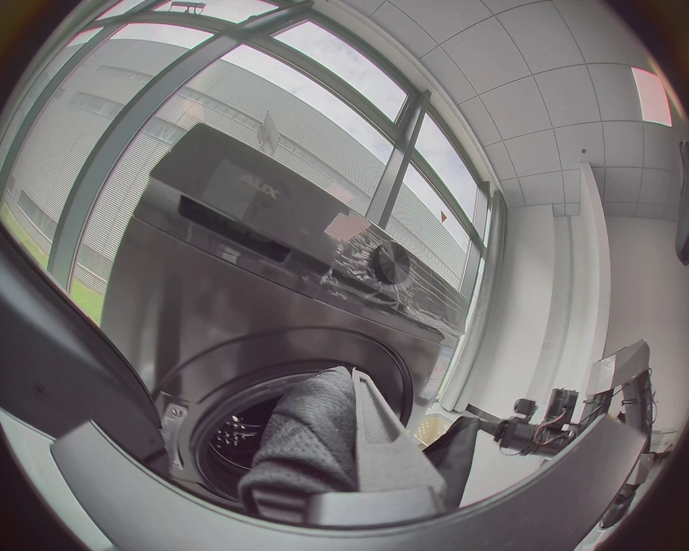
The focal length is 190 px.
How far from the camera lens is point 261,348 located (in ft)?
0.614

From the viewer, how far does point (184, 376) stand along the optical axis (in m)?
0.145

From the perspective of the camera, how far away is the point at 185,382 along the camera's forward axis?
14.6cm

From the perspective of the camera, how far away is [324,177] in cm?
106.1

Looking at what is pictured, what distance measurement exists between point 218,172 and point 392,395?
0.409 meters

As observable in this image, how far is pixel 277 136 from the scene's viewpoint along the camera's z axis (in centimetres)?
88.3

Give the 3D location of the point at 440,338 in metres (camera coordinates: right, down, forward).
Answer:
(0.191, 0.129, 0.336)

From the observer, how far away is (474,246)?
6.418 feet

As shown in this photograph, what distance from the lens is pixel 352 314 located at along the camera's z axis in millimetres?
229

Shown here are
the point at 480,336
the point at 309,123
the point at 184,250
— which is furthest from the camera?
the point at 480,336

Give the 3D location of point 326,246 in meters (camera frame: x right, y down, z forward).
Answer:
(-0.020, -0.030, 0.199)

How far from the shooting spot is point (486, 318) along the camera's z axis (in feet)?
5.793

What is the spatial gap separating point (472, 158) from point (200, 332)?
9.436ft

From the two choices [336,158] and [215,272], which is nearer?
[215,272]

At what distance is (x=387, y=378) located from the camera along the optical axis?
28.5 centimetres

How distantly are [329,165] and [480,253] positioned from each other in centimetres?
196.7

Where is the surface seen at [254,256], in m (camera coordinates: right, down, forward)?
(-0.087, -0.018, 0.171)

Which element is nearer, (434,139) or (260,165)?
(260,165)

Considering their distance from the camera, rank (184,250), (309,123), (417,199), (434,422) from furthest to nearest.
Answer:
1. (417,199)
2. (309,123)
3. (434,422)
4. (184,250)

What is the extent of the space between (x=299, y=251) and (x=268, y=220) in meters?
0.043

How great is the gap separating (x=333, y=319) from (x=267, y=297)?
0.082 meters

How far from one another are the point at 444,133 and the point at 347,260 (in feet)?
7.546
